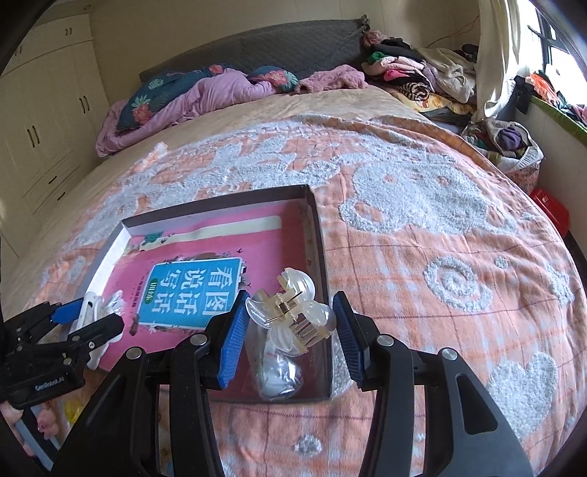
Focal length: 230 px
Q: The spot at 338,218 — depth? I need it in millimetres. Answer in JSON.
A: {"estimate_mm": 262}
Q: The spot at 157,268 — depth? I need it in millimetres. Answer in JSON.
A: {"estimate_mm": 242}
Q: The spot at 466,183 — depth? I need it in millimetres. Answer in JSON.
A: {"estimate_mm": 271}
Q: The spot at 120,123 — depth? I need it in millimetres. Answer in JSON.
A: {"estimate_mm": 1007}
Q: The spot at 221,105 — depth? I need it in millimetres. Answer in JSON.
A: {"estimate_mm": 1149}
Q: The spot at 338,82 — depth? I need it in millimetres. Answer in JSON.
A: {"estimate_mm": 1030}
